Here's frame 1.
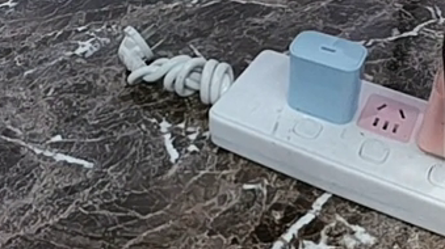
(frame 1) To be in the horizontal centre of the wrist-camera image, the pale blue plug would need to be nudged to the left.
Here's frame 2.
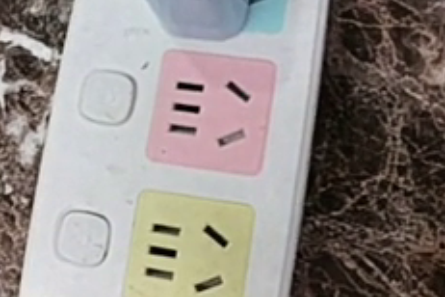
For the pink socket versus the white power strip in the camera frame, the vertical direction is up.
